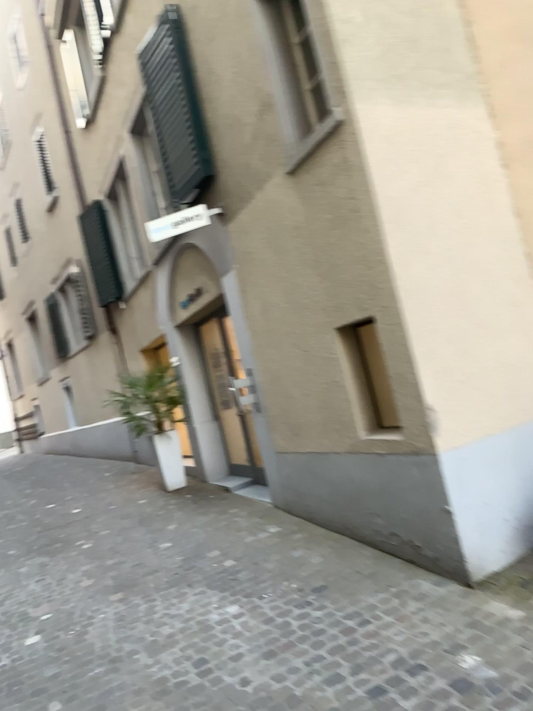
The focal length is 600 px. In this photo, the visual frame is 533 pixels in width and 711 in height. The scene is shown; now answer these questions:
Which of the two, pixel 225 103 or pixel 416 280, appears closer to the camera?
pixel 416 280

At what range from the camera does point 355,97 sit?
3354mm

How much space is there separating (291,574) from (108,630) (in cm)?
115

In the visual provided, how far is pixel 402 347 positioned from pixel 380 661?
1.57 metres

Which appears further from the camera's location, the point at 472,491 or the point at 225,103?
the point at 225,103

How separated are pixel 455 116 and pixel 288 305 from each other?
169 centimetres

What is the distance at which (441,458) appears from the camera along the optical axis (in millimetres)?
3219

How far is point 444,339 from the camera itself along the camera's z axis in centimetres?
335

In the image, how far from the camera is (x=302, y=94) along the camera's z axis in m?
4.08

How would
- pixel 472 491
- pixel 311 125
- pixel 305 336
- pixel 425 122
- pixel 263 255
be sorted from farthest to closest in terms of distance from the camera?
1. pixel 263 255
2. pixel 305 336
3. pixel 311 125
4. pixel 425 122
5. pixel 472 491

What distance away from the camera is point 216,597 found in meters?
3.68

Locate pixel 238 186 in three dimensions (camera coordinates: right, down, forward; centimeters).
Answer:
(-24, -137, 489)

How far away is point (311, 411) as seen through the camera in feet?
14.6

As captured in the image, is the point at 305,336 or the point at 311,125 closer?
the point at 311,125

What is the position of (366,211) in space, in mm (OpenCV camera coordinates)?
(555, -799, 3355)

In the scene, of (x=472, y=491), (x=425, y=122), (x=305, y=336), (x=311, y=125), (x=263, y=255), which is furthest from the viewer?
(x=263, y=255)

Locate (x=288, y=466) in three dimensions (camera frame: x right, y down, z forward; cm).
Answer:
(18, 94, 496)

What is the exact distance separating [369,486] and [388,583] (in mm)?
688

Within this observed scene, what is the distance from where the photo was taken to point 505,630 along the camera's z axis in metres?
2.68

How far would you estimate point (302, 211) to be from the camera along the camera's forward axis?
403cm

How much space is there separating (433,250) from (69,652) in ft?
10.1

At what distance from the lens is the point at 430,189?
3492 millimetres

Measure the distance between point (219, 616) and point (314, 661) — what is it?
0.81m
